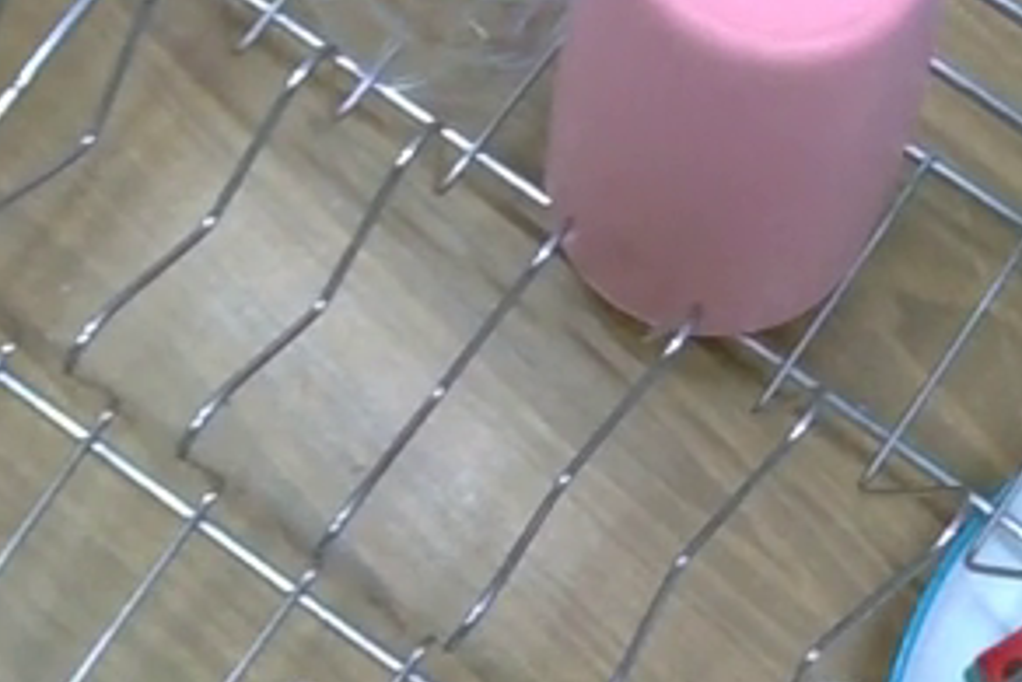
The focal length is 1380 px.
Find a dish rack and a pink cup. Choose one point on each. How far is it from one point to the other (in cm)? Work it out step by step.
Dish rack: pixel (145, 379), depth ≈ 34.7 cm
Pink cup: pixel (754, 8), depth ≈ 22.0 cm
Gap in the image plane ≈ 14.8 cm
Depth gap = 34.7 - 22.0 = 12.7 cm
Total distance = √(gap in the image plane² + depth gap²) = √(14.8² + 12.7²) = 19.5 cm
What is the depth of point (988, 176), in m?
0.353
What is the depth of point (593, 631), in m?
0.340
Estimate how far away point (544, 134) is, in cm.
35.3
